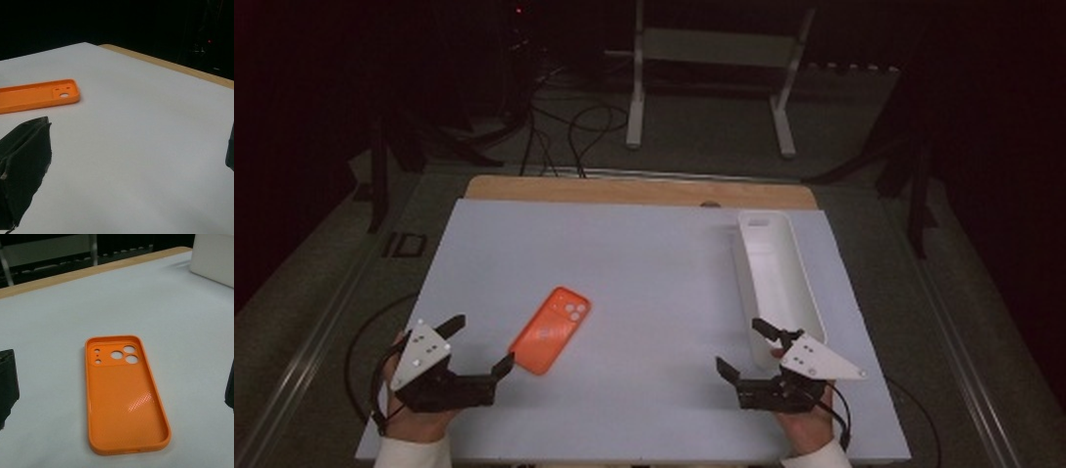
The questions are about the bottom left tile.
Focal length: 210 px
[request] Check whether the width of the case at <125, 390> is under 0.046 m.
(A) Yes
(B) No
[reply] B
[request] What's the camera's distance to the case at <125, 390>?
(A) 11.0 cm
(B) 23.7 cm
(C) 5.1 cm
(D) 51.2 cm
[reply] B
